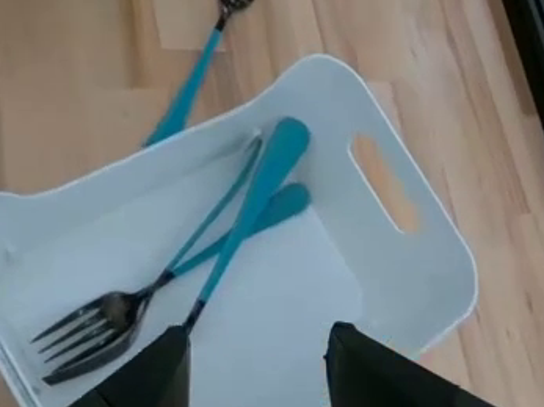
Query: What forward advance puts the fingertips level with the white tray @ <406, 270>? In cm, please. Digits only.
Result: 14.9
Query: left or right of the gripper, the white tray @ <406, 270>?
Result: right
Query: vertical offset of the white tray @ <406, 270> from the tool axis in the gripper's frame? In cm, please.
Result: 4.4 down
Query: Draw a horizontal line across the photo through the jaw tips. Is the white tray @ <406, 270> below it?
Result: no
